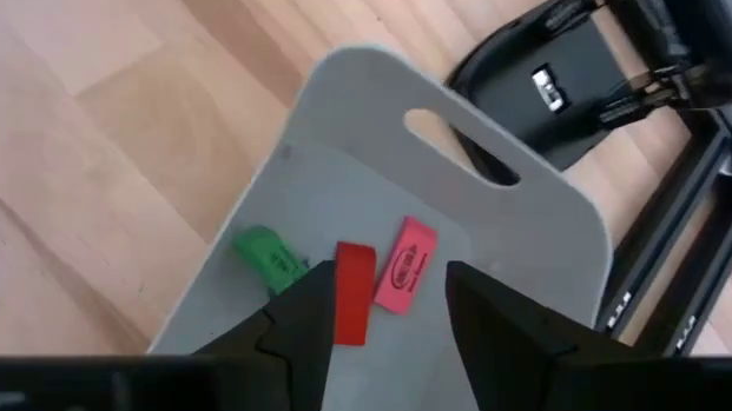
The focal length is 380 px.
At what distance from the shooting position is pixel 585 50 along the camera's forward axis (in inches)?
10.69

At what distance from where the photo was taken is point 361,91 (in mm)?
151

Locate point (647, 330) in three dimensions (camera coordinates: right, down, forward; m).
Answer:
(0.196, 0.087, 0.263)

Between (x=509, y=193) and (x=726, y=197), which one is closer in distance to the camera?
(x=509, y=193)

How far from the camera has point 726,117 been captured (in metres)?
0.313

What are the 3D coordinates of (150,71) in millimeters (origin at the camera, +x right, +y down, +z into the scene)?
(-104, -65, 182)

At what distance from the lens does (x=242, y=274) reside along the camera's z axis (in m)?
0.180

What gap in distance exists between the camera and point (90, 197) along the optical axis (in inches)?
6.50

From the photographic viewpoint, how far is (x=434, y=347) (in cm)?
20.4

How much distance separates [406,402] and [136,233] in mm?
154

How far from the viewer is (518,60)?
25.1 centimetres

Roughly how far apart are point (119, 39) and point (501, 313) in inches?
8.03

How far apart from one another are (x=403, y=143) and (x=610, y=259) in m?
0.099

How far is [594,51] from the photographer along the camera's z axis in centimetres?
27.4

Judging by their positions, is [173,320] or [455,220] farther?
[455,220]

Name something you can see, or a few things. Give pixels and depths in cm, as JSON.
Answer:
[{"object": "green eraser", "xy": [266, 257], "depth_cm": 16.8}, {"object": "red eraser", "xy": [354, 292], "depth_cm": 18.4}, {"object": "pink eraser", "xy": [402, 267], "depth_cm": 20.3}]

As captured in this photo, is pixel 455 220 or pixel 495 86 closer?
pixel 455 220

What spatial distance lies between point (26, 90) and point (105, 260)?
82 mm
